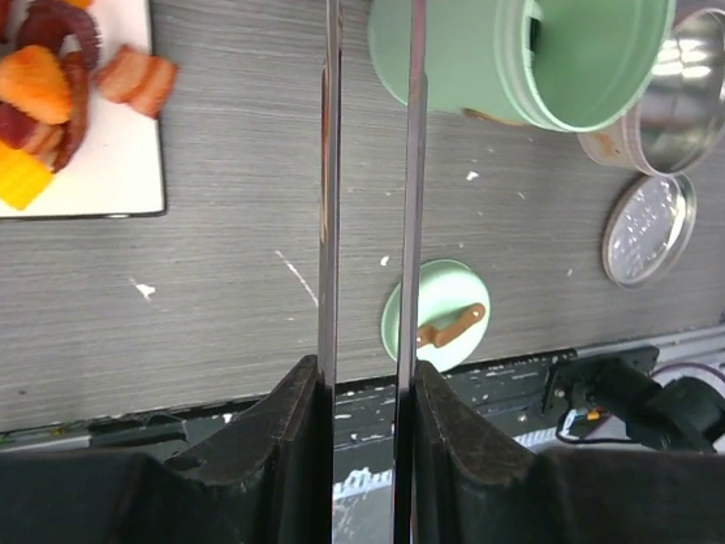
**Calculate the distance from the lid at (x=650, y=227) to the plate at (x=112, y=178). A rough figure will do. Answer in a sentence.**
They're about 555 millimetres apart.

**Estimate the distance between the camera and the food at (x=27, y=78). A rough figure will do. Answer in a sentence.**
The camera is 234 millimetres from the food at (x=27, y=78).

**Please work out how wide the food at (x=27, y=78) is. A rough figure will do. Answer in a sentence.**
I'd say 28 millimetres.

**From where this photo was taken, how far away is the plate at (x=112, y=178)? A rough figure will do. Tell me briefly.**
300 millimetres or so.

